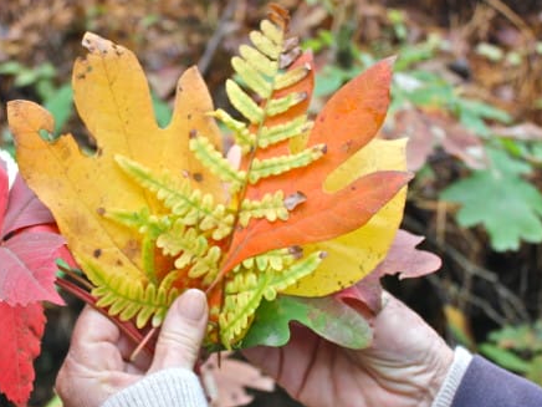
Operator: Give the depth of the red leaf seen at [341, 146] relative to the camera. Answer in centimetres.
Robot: 54.5 cm from the camera.
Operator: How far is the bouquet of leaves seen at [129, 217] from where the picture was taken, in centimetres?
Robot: Estimated at 55.4 cm.
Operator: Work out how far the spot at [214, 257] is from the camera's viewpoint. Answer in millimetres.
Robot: 564 mm, roughly.
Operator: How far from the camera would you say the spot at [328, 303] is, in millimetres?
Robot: That's 566 mm.
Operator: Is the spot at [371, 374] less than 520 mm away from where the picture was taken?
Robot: No
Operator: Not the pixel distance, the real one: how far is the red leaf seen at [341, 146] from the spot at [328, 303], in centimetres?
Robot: I get 9.1 cm.
